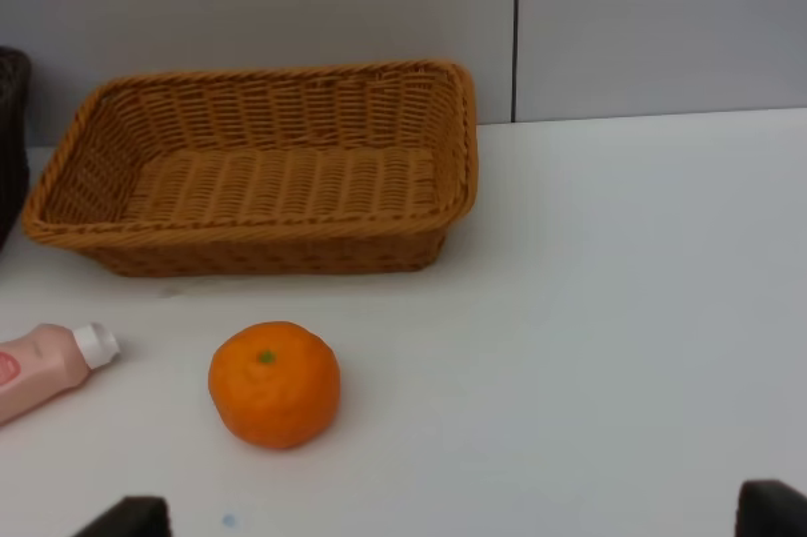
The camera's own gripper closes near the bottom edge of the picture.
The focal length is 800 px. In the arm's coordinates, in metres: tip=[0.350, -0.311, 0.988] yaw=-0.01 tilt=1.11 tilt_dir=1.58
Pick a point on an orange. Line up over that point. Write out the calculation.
Orange: at (274, 381)
Spot straight below the gripper: below the image
Gap right in the image ≈ -0.092 m
Gap up in the image ≈ 0.199 m
Image right, in the arm's axes = (cos(yaw), sin(yaw)) = (cos(-0.01), sin(-0.01)) = (1.000, -0.010)
Image up, in the arm's axes = (-sin(yaw), cos(yaw)) = (0.010, 1.000)
Move = gap right × image right + gap up × image up = -0.092 × (1.000, -0.010) + 0.199 × (0.010, 1.000) = (-0.090, 0.200) m
Target = tip + move = (0.350, -0.311) + (-0.090, 0.200) = (0.260, -0.111) m
Distance to move = √((-0.090)² + 0.200²) = 0.219 m
Lined up before moving (within 0.02 m)? 0.219 ≥ 0.02, so no
